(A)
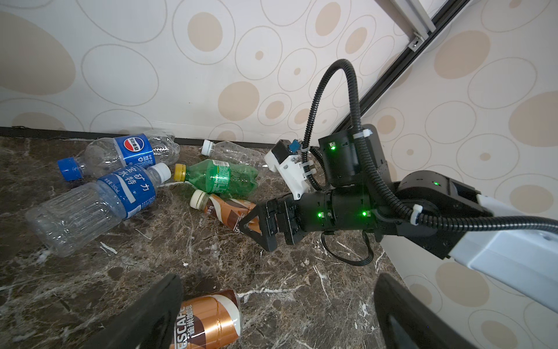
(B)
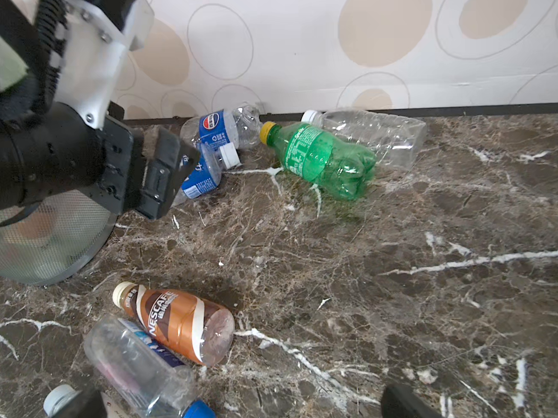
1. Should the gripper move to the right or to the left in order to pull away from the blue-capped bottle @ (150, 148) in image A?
right
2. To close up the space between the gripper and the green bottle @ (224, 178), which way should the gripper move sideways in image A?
left
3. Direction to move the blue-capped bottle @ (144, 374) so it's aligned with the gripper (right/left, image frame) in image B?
right
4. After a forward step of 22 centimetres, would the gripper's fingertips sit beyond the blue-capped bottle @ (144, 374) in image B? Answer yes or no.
Yes.
